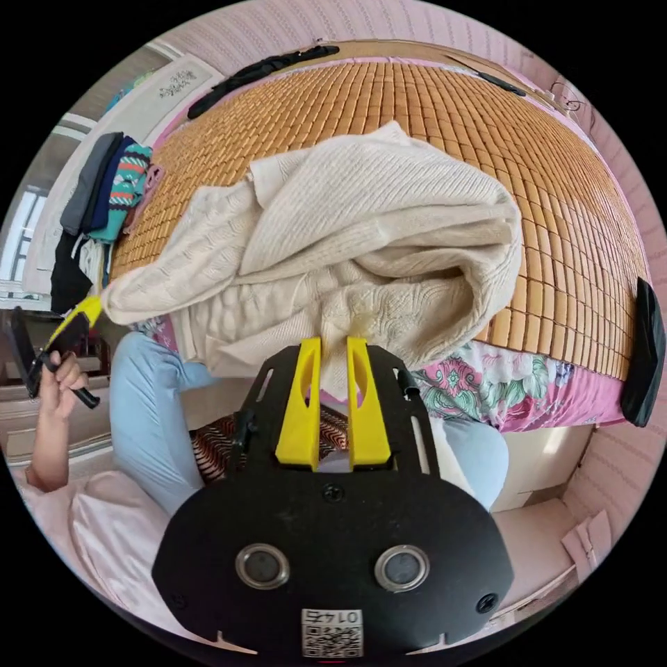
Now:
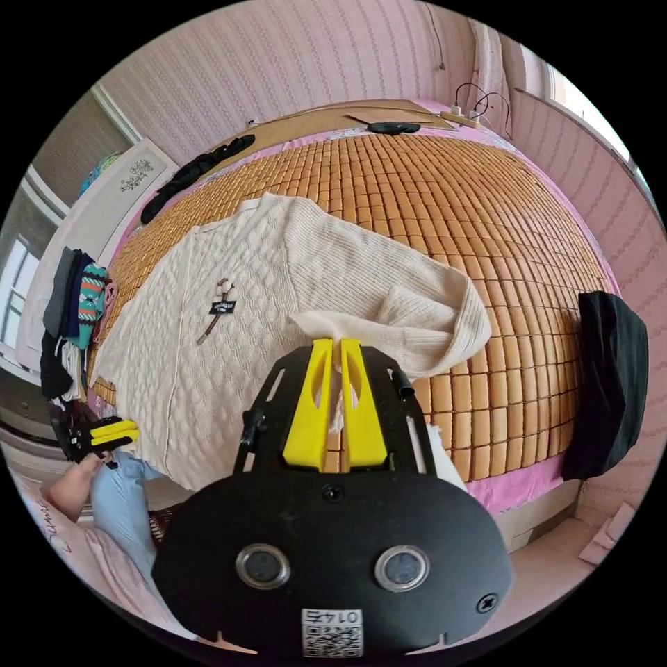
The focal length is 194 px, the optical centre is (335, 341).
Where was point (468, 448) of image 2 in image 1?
[595, 342]
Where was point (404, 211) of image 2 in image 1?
[544, 153]
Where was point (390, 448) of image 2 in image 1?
on the gripper
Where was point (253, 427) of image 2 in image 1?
on the gripper
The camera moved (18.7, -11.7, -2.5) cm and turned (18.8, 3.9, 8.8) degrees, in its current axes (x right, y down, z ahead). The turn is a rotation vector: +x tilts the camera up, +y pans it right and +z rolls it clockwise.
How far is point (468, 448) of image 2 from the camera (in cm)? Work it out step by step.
Same point in image 1: (595, 342)
Lens distortion: too large to triangulate
Depth ≈ 14.9 cm
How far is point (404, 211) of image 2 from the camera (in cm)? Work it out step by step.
Same point in image 1: (544, 153)
Lens distortion: too large to triangulate
Depth ≈ 24.3 cm
